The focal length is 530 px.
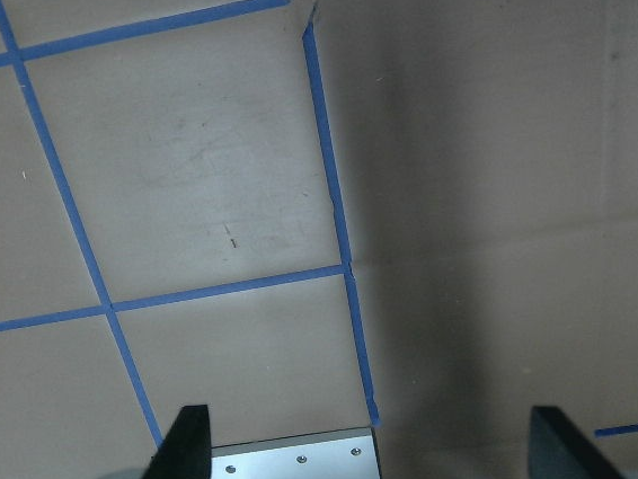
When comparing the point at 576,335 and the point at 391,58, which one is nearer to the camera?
the point at 391,58

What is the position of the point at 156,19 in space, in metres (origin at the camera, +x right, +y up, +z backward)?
(-0.130, 0.176, -0.425)

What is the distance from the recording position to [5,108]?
0.45 meters

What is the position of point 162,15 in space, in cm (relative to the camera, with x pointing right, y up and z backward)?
(-12.5, 17.9, -42.3)

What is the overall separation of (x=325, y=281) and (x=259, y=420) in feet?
0.60

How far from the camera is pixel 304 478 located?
1.909ft

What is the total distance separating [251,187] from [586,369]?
1.282 ft

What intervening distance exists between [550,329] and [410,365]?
0.474 feet

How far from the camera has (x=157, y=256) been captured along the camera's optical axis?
19.75 inches

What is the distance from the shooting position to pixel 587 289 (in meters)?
0.51

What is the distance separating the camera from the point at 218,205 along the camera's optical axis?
482 mm

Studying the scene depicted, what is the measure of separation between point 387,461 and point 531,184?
1.125ft

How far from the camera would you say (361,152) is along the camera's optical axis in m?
0.46

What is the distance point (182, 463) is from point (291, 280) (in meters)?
0.40

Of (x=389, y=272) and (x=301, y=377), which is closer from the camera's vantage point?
(x=389, y=272)

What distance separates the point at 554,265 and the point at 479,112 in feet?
0.55

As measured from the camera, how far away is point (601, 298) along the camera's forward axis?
51.3 cm

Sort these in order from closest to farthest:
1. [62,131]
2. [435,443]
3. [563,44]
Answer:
[563,44] → [62,131] → [435,443]

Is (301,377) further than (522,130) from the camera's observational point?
Yes

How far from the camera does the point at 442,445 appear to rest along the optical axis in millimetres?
582

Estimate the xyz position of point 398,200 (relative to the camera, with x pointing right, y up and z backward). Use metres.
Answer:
(0.072, 0.036, -0.479)

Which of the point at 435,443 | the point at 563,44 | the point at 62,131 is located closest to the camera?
the point at 563,44

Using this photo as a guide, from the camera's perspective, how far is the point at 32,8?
0.42 meters
